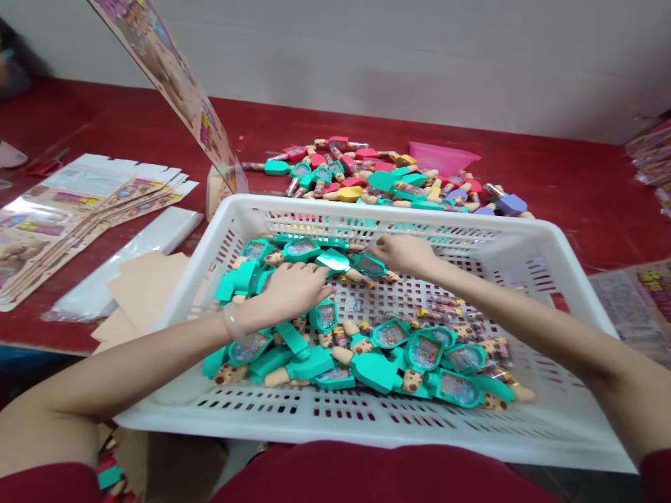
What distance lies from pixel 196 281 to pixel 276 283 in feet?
0.415

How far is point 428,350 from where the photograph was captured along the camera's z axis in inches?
15.18

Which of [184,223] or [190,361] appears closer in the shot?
[190,361]

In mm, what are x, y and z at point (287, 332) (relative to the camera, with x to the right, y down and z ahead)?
(-82, 182, 372)

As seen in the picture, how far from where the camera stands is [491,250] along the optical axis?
49.9cm

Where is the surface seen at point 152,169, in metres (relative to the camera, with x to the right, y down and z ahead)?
(-0.529, -0.312, 0.625)

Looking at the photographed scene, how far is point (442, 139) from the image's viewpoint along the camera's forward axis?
83.2 centimetres

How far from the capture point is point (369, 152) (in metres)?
0.735

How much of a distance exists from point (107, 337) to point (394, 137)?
1.146 m

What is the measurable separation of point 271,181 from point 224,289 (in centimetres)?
47.8

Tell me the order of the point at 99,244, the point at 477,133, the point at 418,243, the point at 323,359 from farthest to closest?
the point at 477,133
the point at 99,244
the point at 323,359
the point at 418,243

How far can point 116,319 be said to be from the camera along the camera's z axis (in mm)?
420

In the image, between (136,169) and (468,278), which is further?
(136,169)

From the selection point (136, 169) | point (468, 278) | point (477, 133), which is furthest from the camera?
point (477, 133)

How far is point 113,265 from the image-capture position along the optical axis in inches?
18.26

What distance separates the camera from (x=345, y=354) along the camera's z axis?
1.250 ft

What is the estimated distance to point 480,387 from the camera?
0.356m

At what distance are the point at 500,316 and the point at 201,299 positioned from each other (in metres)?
0.414

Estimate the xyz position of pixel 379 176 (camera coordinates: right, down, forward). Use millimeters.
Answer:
(102, -236, 528)

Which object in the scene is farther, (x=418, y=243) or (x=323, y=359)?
(x=323, y=359)

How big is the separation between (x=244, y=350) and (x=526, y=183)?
40.10 inches

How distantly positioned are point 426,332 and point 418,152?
0.653m

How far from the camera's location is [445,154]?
2.137 feet
